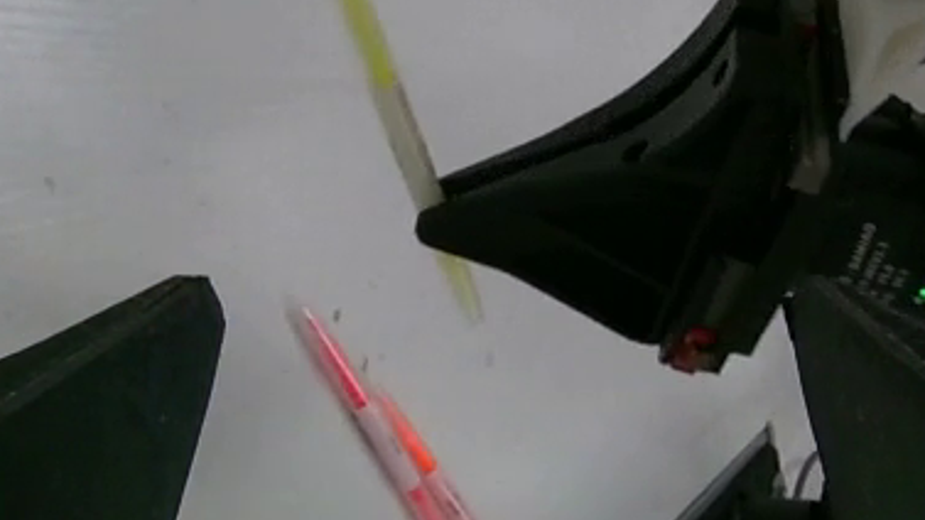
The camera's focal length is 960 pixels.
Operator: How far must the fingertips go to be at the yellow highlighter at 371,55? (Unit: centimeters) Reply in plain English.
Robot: Straight-line range from the fingertips to the yellow highlighter at 371,55: 29.6 cm.
